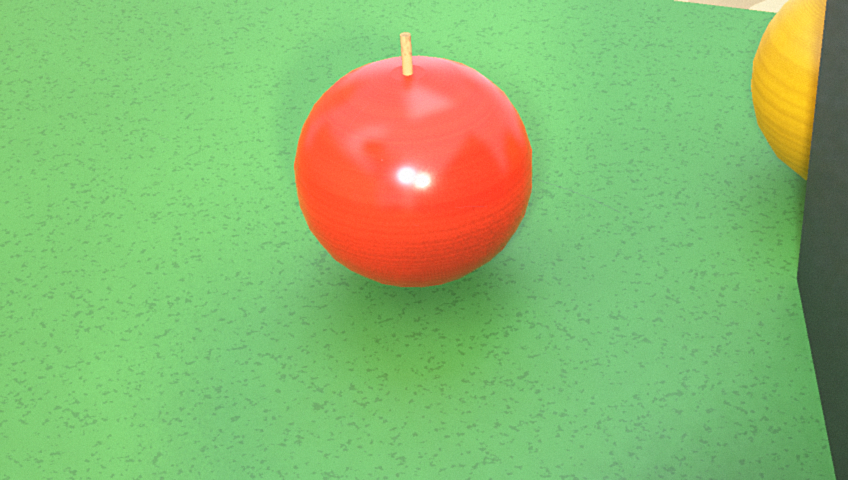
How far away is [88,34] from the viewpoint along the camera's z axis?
51.7 cm

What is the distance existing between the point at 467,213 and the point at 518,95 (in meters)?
0.12

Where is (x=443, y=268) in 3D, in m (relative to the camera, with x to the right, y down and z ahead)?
(0.005, 0.007, 0.362)

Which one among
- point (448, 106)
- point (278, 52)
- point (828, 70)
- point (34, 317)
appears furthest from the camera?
point (278, 52)

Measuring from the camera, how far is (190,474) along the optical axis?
328 millimetres

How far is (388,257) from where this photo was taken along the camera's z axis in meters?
0.36

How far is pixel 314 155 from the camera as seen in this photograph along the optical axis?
36.0cm

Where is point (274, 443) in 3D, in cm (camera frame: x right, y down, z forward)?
(-3.3, 4.5, 33.5)

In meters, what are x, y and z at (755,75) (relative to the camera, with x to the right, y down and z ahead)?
(0.088, -0.044, 0.399)

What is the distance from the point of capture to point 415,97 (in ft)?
1.16

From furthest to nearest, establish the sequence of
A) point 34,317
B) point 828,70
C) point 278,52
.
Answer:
1. point 278,52
2. point 34,317
3. point 828,70

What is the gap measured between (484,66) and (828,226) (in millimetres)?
176

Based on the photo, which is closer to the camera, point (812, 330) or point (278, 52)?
point (812, 330)

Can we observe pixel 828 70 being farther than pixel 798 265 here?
No

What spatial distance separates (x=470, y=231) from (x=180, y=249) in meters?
0.09

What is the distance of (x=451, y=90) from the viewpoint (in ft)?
1.17

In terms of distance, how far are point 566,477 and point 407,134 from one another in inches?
3.43

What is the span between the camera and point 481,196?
0.35m

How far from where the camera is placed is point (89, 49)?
0.51 m

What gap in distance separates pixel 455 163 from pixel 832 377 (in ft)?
0.32

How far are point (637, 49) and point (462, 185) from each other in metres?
0.16

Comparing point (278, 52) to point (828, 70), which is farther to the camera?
point (278, 52)

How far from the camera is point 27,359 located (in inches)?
14.40
